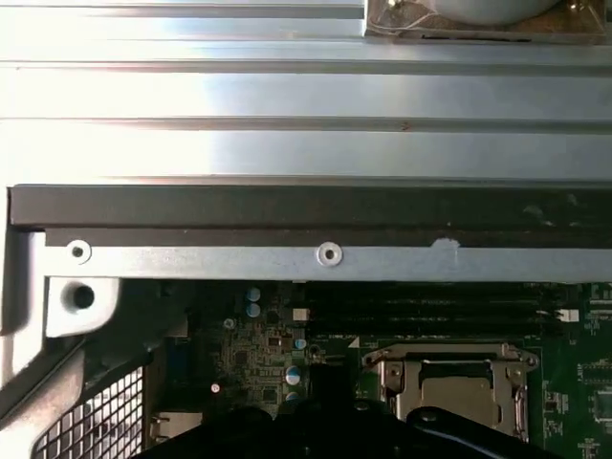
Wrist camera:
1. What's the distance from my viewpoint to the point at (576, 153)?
About 248 millimetres from the camera.
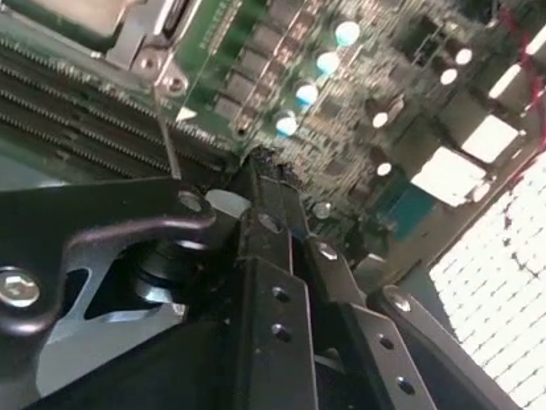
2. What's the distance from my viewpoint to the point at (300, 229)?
About 131 millimetres from the camera.
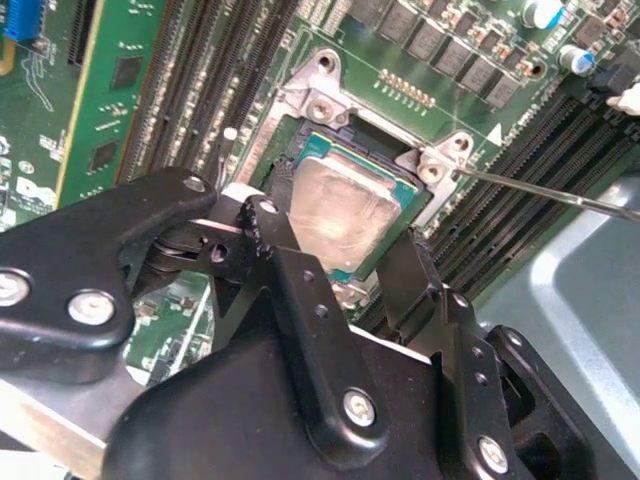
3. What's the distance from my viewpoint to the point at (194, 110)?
About 135 millimetres from the camera.
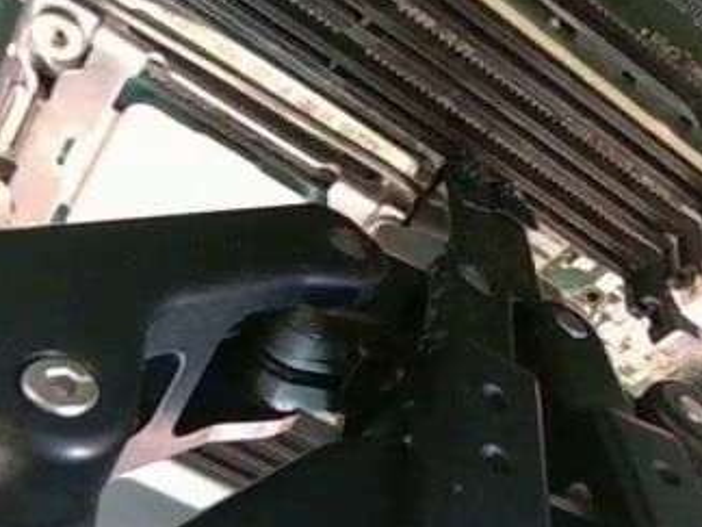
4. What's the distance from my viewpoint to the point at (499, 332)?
About 108 millimetres from the camera.
